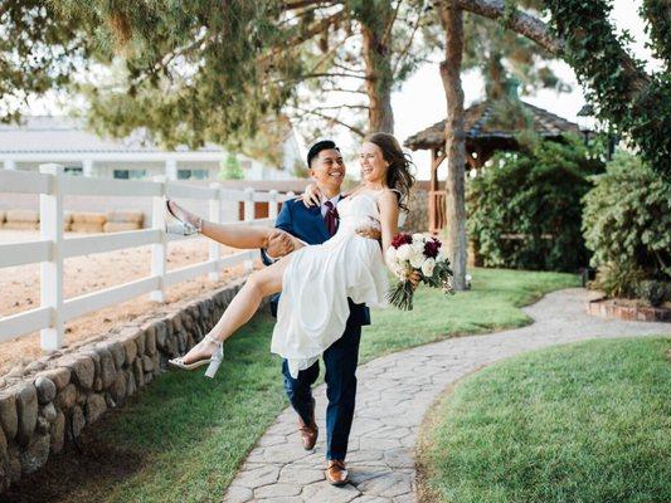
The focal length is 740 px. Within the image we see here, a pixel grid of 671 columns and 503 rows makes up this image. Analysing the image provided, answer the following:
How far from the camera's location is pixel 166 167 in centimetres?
3433

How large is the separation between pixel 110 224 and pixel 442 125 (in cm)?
1031

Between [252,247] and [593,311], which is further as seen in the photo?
[593,311]

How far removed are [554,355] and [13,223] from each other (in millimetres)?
19656

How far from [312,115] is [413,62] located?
3.97m

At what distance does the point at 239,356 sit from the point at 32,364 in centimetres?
297

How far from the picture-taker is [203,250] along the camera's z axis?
1539cm

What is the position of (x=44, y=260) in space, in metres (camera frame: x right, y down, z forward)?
(-2.02, 0.07, 5.22)

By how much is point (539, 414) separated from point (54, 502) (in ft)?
10.6

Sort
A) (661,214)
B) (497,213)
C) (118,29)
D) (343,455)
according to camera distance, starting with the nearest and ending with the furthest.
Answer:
1. (343,455)
2. (118,29)
3. (661,214)
4. (497,213)

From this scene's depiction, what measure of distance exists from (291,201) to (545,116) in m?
18.0

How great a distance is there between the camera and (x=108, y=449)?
4.87 meters

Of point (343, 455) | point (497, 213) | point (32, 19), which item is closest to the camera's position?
point (343, 455)

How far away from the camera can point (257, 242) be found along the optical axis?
426cm

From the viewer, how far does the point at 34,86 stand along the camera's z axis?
34.5 ft

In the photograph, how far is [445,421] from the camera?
208 inches

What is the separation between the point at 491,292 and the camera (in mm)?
12790

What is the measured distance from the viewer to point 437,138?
63.7 ft

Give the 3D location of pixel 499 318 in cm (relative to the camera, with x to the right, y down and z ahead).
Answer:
(220, 91, 999)

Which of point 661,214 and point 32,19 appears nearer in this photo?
point 32,19

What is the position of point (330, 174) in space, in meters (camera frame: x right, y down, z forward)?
(-0.03, -0.46, 4.43)

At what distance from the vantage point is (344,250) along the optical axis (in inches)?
161
